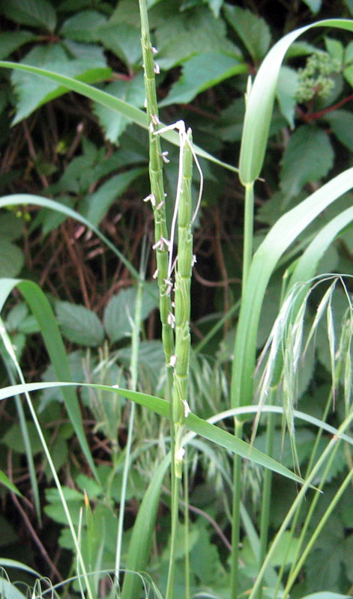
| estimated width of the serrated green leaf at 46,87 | 3.5 cm |
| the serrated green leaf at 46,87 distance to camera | 55.1 cm |
